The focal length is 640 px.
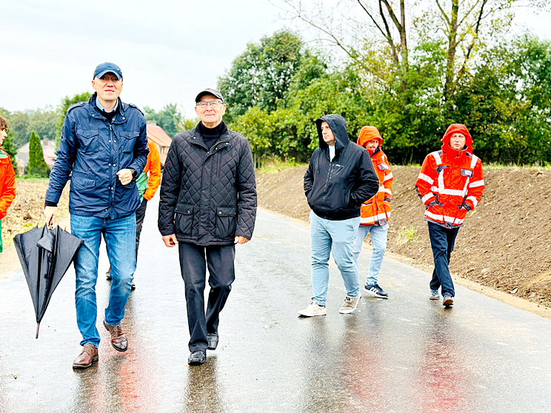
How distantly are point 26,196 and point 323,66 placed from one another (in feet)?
55.8

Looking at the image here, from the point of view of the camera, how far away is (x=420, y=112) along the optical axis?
22234 millimetres

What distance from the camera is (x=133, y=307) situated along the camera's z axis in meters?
6.96

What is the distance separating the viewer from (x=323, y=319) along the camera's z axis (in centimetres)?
662

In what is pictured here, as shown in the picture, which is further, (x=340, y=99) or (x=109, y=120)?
(x=340, y=99)

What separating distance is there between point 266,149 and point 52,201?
31911mm

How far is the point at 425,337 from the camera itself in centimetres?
598

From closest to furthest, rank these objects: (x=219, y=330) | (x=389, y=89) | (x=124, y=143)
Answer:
(x=124, y=143), (x=219, y=330), (x=389, y=89)

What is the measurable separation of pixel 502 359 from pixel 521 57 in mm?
21466

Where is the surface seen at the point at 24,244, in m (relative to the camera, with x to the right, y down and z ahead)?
(-1.96, 0.30, 4.96)

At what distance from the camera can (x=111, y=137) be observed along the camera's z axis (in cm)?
506

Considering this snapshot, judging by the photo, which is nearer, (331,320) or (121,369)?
(121,369)

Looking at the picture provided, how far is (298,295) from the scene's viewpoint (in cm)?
774

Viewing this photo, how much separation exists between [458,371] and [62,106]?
65725 millimetres

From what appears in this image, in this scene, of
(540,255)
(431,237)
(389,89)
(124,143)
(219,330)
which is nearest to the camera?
(124,143)

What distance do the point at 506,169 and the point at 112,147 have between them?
1091 cm

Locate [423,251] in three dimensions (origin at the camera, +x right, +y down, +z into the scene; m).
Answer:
(2.73, 0.82, 11.69)

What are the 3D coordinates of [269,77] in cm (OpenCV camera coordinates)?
(-48, -992, 4878)

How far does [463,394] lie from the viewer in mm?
4543

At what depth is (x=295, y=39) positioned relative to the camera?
25422 mm

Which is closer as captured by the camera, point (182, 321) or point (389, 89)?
point (182, 321)

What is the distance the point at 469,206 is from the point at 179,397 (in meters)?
4.24

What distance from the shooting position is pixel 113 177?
5027 mm
